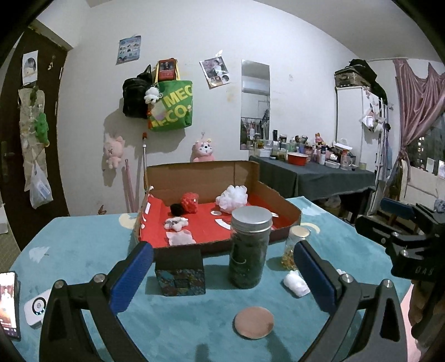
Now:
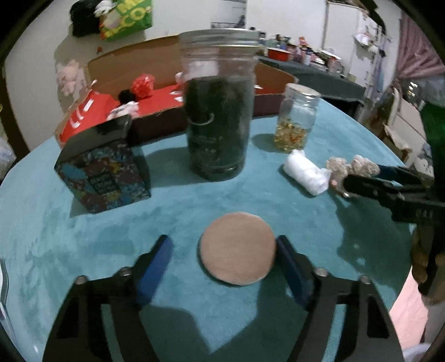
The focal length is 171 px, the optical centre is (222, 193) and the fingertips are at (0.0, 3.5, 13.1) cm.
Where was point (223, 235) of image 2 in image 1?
[246, 316]
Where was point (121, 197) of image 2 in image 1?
[188, 291]
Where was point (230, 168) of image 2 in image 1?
[252, 282]
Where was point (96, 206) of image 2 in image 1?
[170, 292]
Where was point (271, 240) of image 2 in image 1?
[270, 319]
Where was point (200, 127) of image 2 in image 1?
[238, 264]
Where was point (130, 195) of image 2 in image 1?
[194, 291]
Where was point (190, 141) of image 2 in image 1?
[232, 268]
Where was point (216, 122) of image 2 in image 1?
[247, 263]
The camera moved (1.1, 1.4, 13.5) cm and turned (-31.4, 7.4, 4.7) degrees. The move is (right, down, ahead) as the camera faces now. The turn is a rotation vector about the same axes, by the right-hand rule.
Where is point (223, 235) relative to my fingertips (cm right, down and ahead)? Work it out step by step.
Same point in image 1: (246, 316)
Lens distortion: too large to triangulate
Depth ≈ 11.7 cm
Right of the camera = (x - centre x) · depth / focal length = (223 - 222) · 11.7 / 171 = 0.1 cm
Down from the camera = (y - centre y) · depth / focal length = (235 - 193) · 11.7 / 171 = 2.9 cm
From the fingertips = (right, down, depth) - fingertips = (0.1, 2.9, 11.7) - (0.0, 3.5, 13.1) = (0.1, -0.6, -1.4) cm
Between the fingers? yes
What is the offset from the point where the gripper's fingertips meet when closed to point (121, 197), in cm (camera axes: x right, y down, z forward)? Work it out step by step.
Same point in image 1: (188, 291)
Lens distortion: too large to triangulate
Depth ≈ 13.0 cm
Right of the camera ≈ -8.8 cm
Down from the camera ≈ 0.4 cm
From the fingertips = (right, down, depth) - fingertips = (-8.8, 0.4, 13.0) - (0.0, 3.5, 13.1) = (-8.8, -3.1, -0.1) cm
Between the fingers? no
